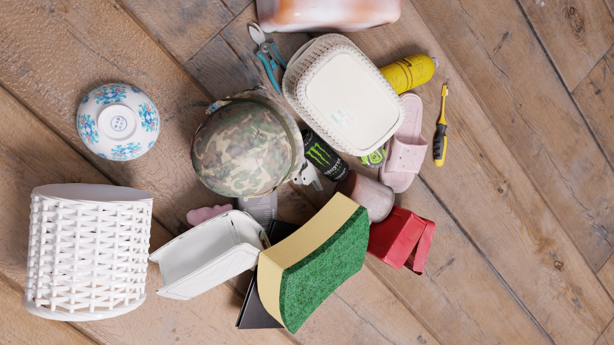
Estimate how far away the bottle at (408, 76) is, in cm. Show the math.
Endpoints: (388, 81), (437, 59)
Actual size ≈ 12.1 cm
Size in the image = √((437 - 388)² + (81 - 59)²) = 54 px
Focal length ≈ 440 px
Distance = focal length · actual size / size in the image = 440 · 12.1 / 54 = 98.6 cm
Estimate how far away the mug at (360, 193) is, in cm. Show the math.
Endpoints: (346, 175), (389, 213)
Actual size ≈ 12.6 cm
Size in the image = √((389 - 346)² + (213 - 175)²) = 57 px
Distance = focal length · actual size / size in the image = 440 · 12.6 / 57 = 97.3 cm
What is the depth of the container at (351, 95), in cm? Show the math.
Endpoints: (297, 51), (387, 140)
Actual size ≈ 25.2 cm
Size in the image = √((387 - 297)² + (140 - 51)²) = 127 px
Distance = focal length · actual size / size in the image = 440 · 25.2 / 127 = 87.3 cm
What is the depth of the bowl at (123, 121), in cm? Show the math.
Endpoints: (76, 121), (160, 121)
Actual size ≈ 15.1 cm
Size in the image = 160 - 76 = 84 px
Distance = focal length · actual size / size in the image = 440 · 15.1 / 84 = 79.1 cm
